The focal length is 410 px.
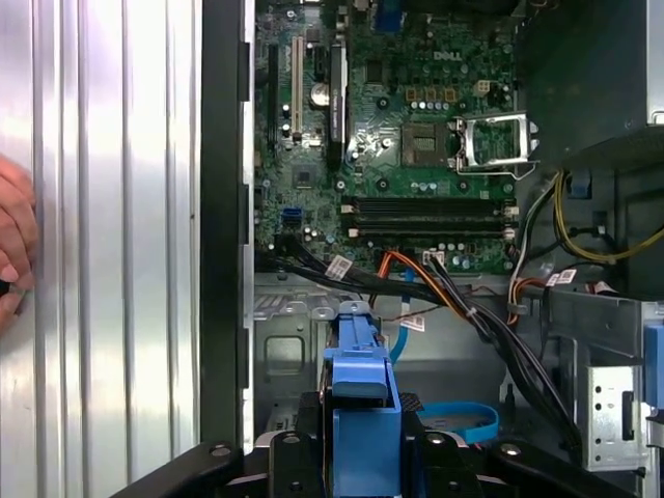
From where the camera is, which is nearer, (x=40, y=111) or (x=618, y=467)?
(x=618, y=467)

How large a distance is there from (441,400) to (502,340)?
119 mm

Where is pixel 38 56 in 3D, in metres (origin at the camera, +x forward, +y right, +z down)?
(0.376, -0.269, -0.182)

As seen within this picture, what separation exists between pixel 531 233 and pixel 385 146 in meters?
0.164

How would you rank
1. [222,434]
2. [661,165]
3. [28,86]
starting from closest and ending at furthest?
1. [222,434]
2. [661,165]
3. [28,86]

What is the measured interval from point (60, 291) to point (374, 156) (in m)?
0.313

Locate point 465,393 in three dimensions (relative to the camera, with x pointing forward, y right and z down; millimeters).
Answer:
(397, 132, 136)

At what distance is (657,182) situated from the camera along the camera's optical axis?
35.4 centimetres

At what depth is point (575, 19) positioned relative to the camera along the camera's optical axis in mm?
308

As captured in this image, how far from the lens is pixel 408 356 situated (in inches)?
15.54

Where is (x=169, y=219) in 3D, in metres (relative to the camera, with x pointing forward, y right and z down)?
(0.381, -0.148, -0.032)

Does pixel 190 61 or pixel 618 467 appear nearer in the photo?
pixel 618 467

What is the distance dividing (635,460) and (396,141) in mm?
288

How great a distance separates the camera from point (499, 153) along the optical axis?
1.255 feet

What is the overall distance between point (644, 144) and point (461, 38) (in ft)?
0.612

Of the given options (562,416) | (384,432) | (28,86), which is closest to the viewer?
(384,432)

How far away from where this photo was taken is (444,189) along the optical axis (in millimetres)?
380

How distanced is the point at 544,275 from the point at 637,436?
179 mm

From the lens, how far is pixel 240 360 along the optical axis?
21.6cm

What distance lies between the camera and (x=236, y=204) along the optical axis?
0.697 ft

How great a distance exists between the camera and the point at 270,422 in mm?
370

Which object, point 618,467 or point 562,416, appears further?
point 562,416

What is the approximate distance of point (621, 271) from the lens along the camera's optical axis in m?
0.384
